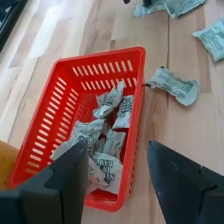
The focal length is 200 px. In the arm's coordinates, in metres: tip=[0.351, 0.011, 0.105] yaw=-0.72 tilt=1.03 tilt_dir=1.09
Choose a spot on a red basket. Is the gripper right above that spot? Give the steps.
Red basket: at (55, 106)
Going straight down, the gripper lands at: (150, 194)
Offset right in the picture ≈ -0.090 m
Offset up in the picture ≈ 0.097 m
Picture right, in the arm's axes = (cos(yaw), sin(yaw)) = (cos(-0.72), sin(-0.72)) = (0.752, -0.659)
Picture up, in the arm's axes = (-sin(yaw), cos(yaw)) = (0.659, 0.752)
Move = offset right × picture right + offset up × picture up = -0.090 × (0.752, -0.659) + 0.097 × (0.659, 0.752) = (-0.004, 0.132) m
New position = tip + move = (0.351, 0.011) + (-0.004, 0.132) = (0.347, 0.143) m
Length of the move = √((-0.004)² + 0.132²) = 0.132 m
Lined up (within 0.02 m)? 0.132 ≥ 0.02, so no
